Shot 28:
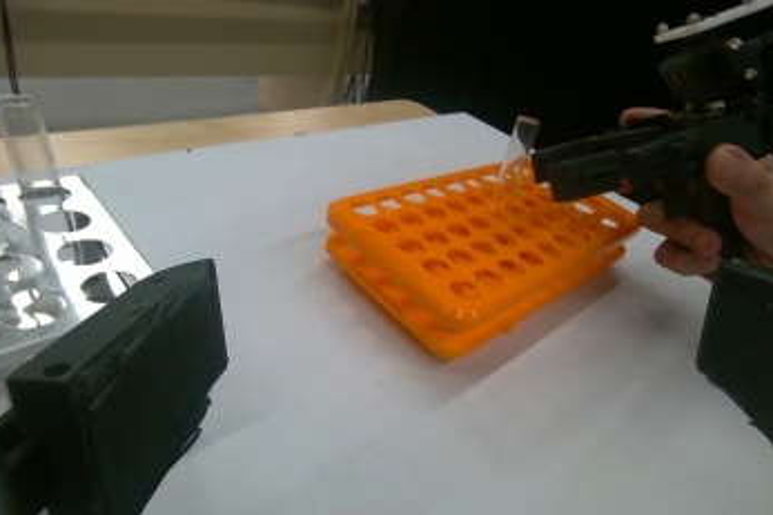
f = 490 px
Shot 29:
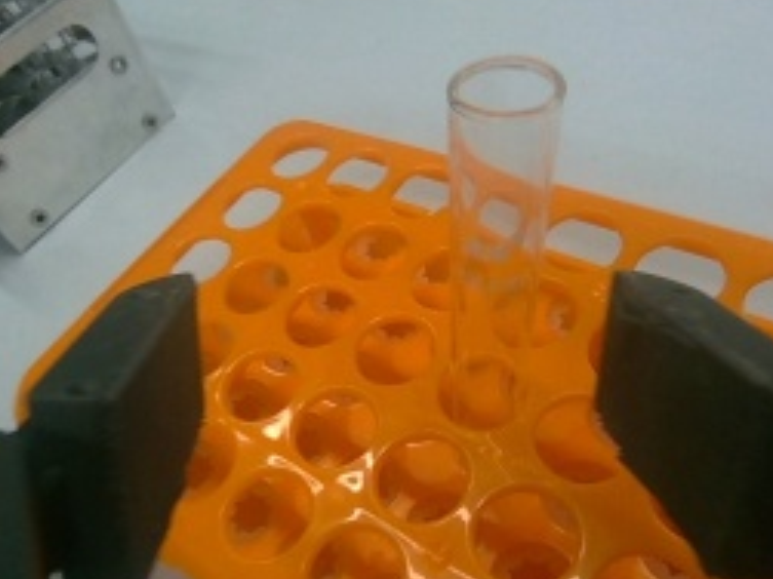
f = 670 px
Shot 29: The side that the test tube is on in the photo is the right.
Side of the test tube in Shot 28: left.
